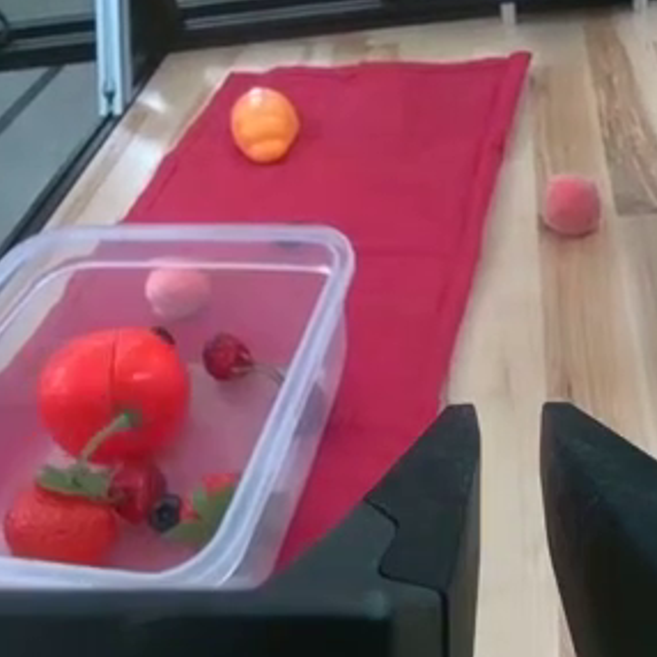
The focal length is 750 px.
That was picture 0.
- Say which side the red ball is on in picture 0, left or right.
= right
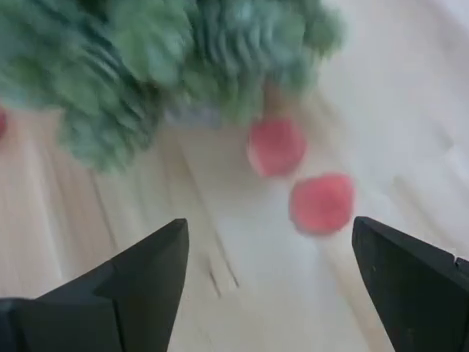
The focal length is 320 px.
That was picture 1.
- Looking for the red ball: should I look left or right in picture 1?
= right
